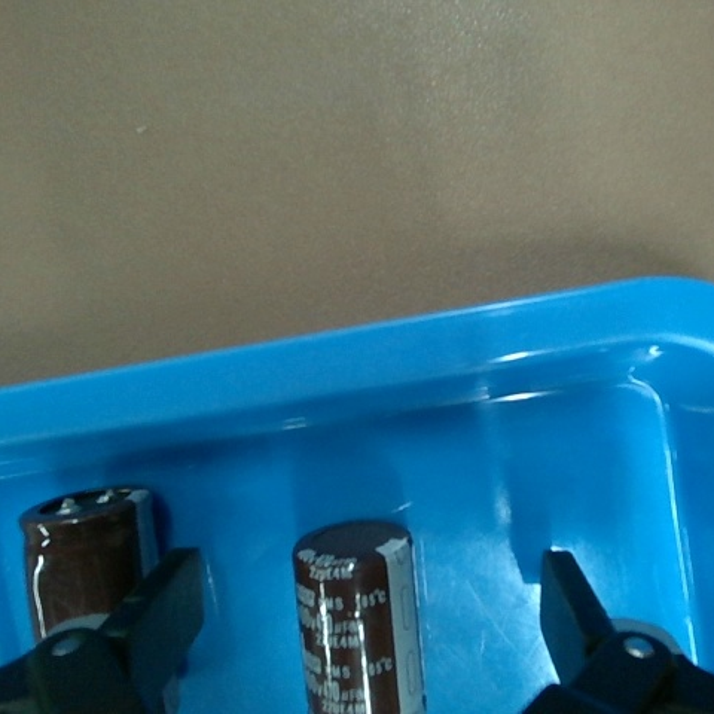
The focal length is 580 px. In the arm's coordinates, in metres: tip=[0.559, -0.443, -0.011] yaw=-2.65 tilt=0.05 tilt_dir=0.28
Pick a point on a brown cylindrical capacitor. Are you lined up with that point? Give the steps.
Brown cylindrical capacitor: at (351, 565)
Going straight down, the gripper lands at: (371, 581)
Gap right in the picture ≈ 0.000 m
Gap up in the picture ≈ 0.019 m
Picture right, in the arm's axes = (cos(yaw), sin(yaw)) = (cos(-2.65), sin(-2.65)) = (-0.882, -0.472)
Picture up, in the arm's axes = (-sin(yaw), cos(yaw)) = (0.472, -0.882)
Move = gap right · picture right + gap up · picture up = 0.000 · (-0.882, -0.472) + 0.019 · (0.472, -0.882) = (0.009, -0.017) m
New position = tip + move = (0.559, -0.443) + (0.009, -0.017) = (0.568, -0.460) m
Distance to move = √(0.009² + (-0.017)²) = 0.019 m
Lined up (within 0.02 m)? 0.019 < 0.02, so yes
